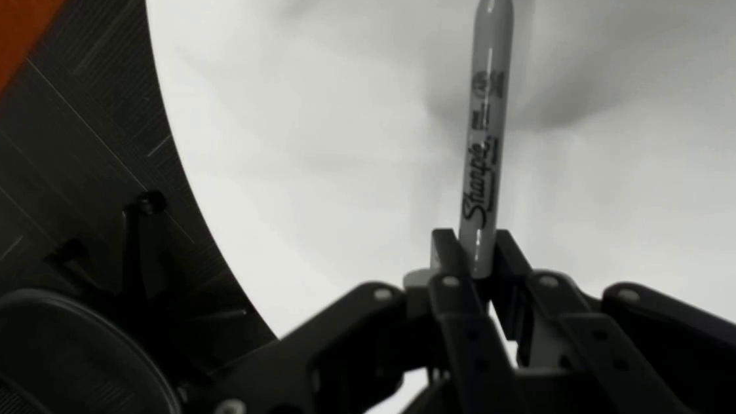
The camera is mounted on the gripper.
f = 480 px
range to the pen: 14.5 centimetres
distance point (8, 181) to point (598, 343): 164.7 centimetres
